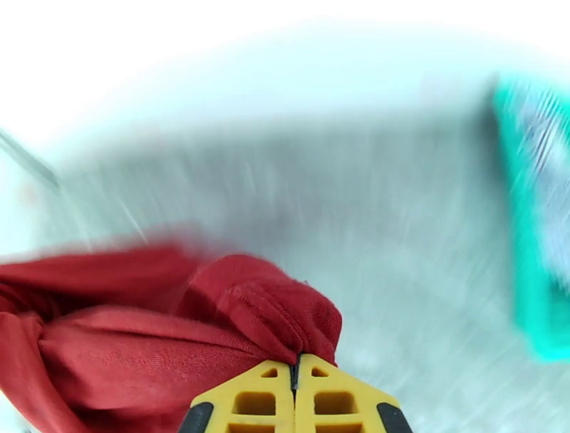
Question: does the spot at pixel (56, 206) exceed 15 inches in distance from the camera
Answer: Yes.

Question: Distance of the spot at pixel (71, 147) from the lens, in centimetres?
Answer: 49.9 centimetres.

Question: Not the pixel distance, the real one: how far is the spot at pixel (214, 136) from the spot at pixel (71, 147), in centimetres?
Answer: 35.1 centimetres.

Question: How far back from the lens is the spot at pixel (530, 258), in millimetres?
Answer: 272 millimetres.

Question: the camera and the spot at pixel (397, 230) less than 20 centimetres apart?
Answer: No.

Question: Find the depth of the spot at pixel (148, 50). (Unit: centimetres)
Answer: 31.3 centimetres.

